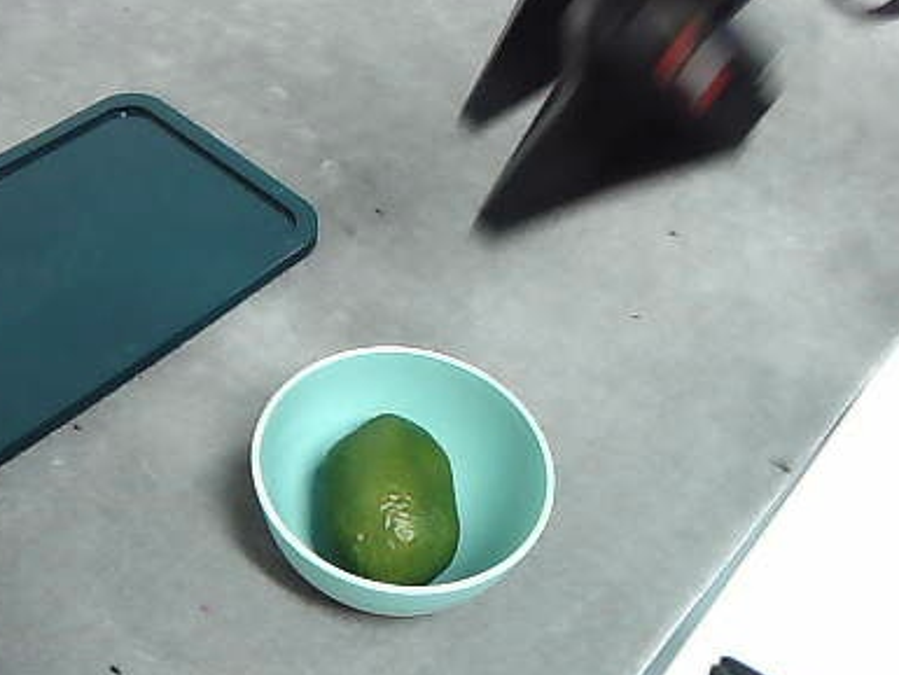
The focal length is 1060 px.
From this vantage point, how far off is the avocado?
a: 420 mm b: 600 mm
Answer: a
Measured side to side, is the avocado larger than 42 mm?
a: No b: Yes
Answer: b
